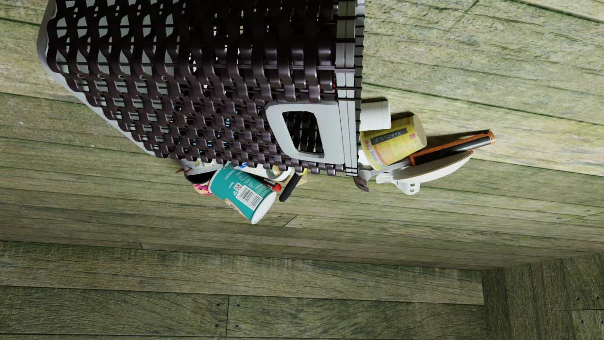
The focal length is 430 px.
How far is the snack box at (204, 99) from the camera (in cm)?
76.3
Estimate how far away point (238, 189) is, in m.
1.067
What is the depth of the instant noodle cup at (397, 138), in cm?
89.5
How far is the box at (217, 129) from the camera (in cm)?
91.0
